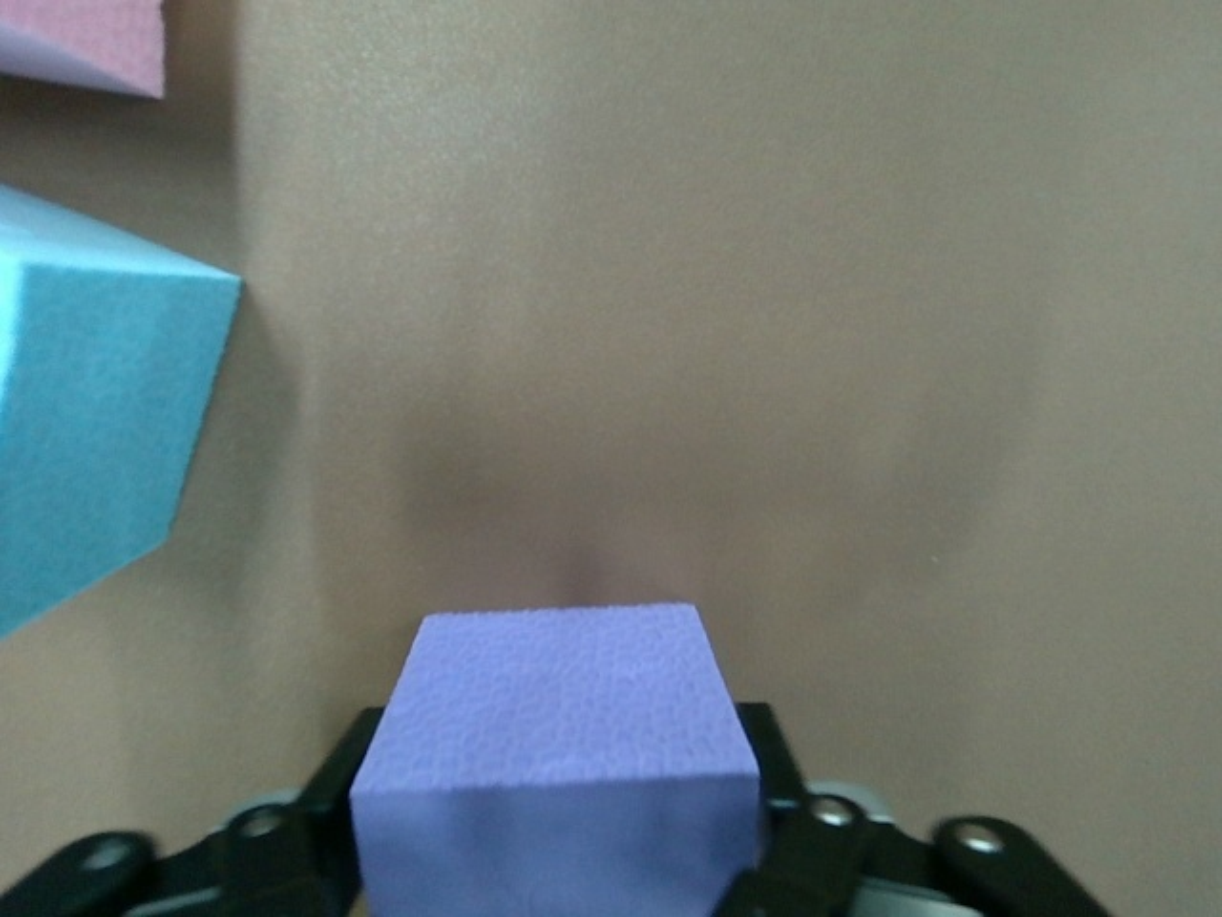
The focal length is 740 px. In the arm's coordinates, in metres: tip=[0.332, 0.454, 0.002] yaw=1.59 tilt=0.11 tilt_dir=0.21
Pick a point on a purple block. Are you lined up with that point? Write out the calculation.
Purple block: pixel (558, 768)
Spot straight below the gripper: (567, 710)
Error right in the picture ≈ 0.001 m
Error up in the picture ≈ 0.027 m, ignoring height (the point only appears below the landing spot because of the viewpoint)
Picture right, in the arm's axes = (cos(yaw), sin(yaw)) = (cos(1.59), sin(1.59)) = (-0.019, 1.000)
Picture up, in the arm's axes = (-sin(yaw), cos(yaw)) = (-1.000, -0.019)
Move = error right · picture right + error up · picture up = 0.001 · (-0.019, 1.000) + 0.027 · (-1.000, -0.019) = (-0.027, 0.000) m
Target = tip + move = (0.332, 0.454) + (-0.027, 0.000) = (0.305, 0.454) m
Distance to move = √((-0.027)² + 0.000²) = 0.027 m
Lined up (within 0.02 m)? 0.027 ≥ 0.02, so no
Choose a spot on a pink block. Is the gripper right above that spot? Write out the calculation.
Pink block: pixel (83, 42)
Spot straight below the gripper: (567, 710)
Error right in the picture ≈ -0.073 m
Error up in the picture ≈ 0.135 m
Picture right, in the arm's axes = (cos(yaw), sin(yaw)) = (cos(1.59), sin(1.59)) = (-0.019, 1.000)
Picture up, in the arm's axes = (-sin(yaw), cos(yaw)) = (-1.000, -0.019)
Move = error right · picture right + error up · picture up = -0.073 · (-0.019, 1.000) + 0.135 · (-1.000, -0.019) = (-0.134, -0.076) m
Target = tip + move = (0.332, 0.454) + (-0.134, -0.076) = (0.198, 0.378) m
Distance to move = √((-0.134)² + (-0.076)²) = 0.154 m
Lined up (within 0.02 m)? 0.154 ≥ 0.02, so no
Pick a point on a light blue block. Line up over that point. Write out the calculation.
Light blue block: pixel (117, 323)
Spot straight below the gripper: (567, 710)
Error right in the picture ≈ -0.066 m
Error up in the picture ≈ 0.091 m
Picture right, in the arm's axes = (cos(yaw), sin(yaw)) = (cos(1.59), sin(1.59)) = (-0.019, 1.000)
Picture up, in the arm's axes = (-sin(yaw), cos(yaw)) = (-1.000, -0.019)
Move = error right · picture right + error up · picture up = -0.066 · (-0.019, 1.000) + 0.091 · (-1.000, -0.019) = (-0.090, -0.068) m
Target = tip + move = (0.332, 0.454) + (-0.090, -0.068) = (0.242, 0.386) m
Distance to move = √((-0.090)² + (-0.068)²) = 0.113 m
Lined up to begin with (within 0.02 m)? 0.113 ≥ 0.02, so no
